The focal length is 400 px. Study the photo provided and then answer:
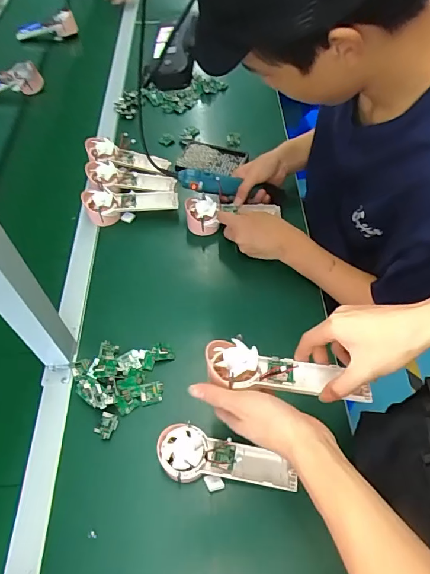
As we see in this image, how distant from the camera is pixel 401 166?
49.1 cm

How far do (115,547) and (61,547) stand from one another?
62 mm

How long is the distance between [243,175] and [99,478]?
0.551m

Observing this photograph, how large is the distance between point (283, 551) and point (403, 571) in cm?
28.3

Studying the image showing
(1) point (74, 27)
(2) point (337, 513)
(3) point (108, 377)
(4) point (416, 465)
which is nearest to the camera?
(2) point (337, 513)

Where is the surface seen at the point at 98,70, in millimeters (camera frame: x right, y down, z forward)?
(-377, -701, 1285)

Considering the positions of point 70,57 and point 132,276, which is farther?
point 70,57

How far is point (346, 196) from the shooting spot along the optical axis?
0.647 meters

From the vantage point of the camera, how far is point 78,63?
1.247m

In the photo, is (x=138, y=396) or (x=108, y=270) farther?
(x=108, y=270)

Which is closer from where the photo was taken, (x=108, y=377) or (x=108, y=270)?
(x=108, y=377)

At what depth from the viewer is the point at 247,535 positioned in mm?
500

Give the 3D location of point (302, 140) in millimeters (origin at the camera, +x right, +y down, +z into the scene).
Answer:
(171, -284, 772)

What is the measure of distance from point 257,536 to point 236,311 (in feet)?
1.192

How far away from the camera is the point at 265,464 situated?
497 millimetres

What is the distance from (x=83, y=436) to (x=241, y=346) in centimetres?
26.6

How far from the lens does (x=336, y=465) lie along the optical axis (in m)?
0.322

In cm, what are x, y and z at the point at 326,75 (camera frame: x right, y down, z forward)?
(11.8, -22.4, 41.9)

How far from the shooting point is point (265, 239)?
658 millimetres

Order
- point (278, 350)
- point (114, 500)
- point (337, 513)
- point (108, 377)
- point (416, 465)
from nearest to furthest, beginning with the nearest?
point (337, 513) < point (416, 465) < point (114, 500) < point (108, 377) < point (278, 350)

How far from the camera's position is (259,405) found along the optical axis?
37.2 cm

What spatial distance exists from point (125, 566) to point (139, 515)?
0.176 ft

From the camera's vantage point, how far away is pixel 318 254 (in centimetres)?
64.4
